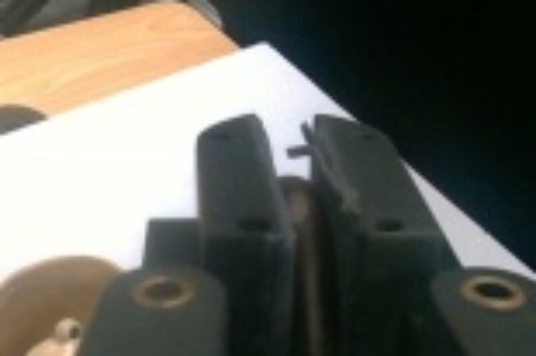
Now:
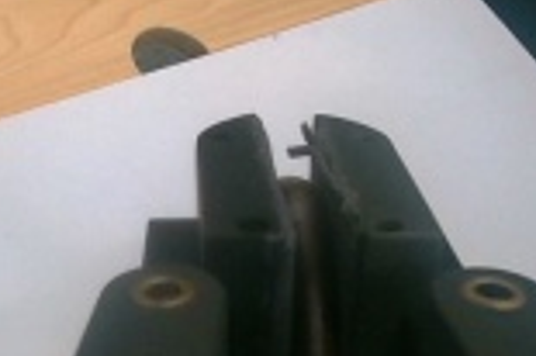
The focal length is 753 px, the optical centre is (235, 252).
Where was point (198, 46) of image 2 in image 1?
[40, 115]
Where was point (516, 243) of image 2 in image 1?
hidden
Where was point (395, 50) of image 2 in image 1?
[210, 103]
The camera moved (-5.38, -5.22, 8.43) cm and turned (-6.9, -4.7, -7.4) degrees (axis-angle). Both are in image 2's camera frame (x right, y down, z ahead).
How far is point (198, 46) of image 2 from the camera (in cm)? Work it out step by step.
Match in image 1: (40, 115)
Lens distortion: small
With the camera's turn undone = (40, 115) rotated by (6.9, 4.7, 7.4) degrees = (125, 1)
Disparity in x = 125 - 198 = -73 px
Pixels from centre = 125 - 235 = -110 px
Depth = (focal length * move right - pixels from centre * move ahead) / disparity = (753 * (-5.38) - (-110) * 8.43) / (-73) = (-4051.14 - (-927.3)) / (-73) = -3123.84 / (-73) = 42.8 cm
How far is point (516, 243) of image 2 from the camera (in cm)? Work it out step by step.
Match in image 1: hidden, so can't triangulate
Depth ≈ 41.9 cm
